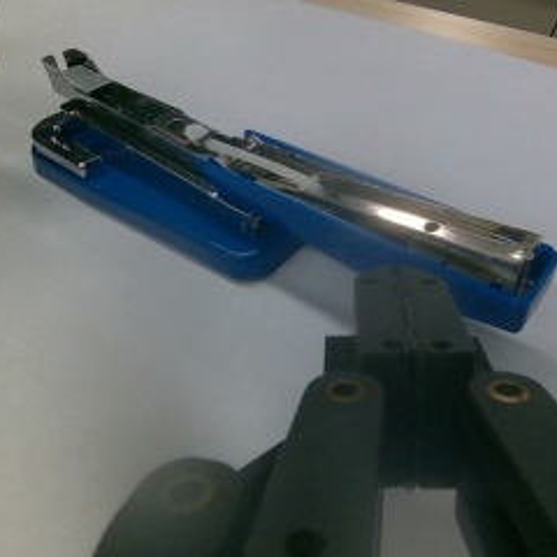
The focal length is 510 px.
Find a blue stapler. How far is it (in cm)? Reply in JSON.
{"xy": [240, 200], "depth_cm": 16.5}
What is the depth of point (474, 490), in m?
0.067
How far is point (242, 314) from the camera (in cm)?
16.1
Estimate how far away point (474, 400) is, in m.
0.063
